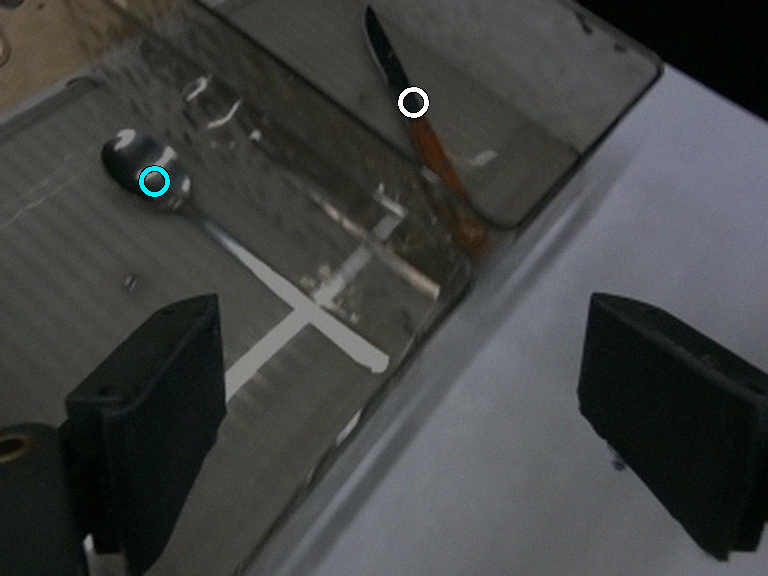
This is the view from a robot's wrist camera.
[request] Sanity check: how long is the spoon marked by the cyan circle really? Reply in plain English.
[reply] It comes to about 50 millimetres.
